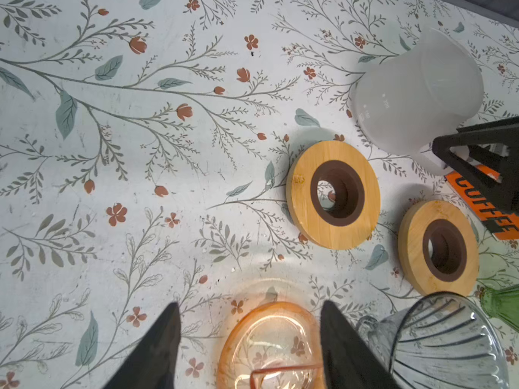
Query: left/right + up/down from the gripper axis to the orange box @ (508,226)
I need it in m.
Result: right 0.316m, then down 0.106m
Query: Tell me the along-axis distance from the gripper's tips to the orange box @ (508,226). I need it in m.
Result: 0.182m
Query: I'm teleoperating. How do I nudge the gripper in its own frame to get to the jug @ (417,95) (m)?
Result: right 0.159m, then up 0.040m, then forward 0.179m
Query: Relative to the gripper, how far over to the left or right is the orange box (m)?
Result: right 0.316m
